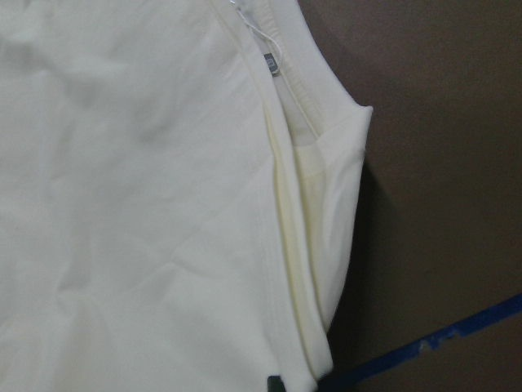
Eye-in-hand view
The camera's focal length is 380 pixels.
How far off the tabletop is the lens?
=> about 246 mm
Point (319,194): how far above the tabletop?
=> about 54 mm
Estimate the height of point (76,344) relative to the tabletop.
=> about 29 mm
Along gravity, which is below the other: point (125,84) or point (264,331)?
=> point (125,84)
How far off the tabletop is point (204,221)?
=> about 19 mm
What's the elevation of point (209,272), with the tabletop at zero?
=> about 32 mm
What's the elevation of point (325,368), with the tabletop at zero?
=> about 97 mm
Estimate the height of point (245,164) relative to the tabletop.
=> about 25 mm
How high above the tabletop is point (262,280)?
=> about 62 mm
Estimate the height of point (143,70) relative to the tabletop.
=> about 0 mm
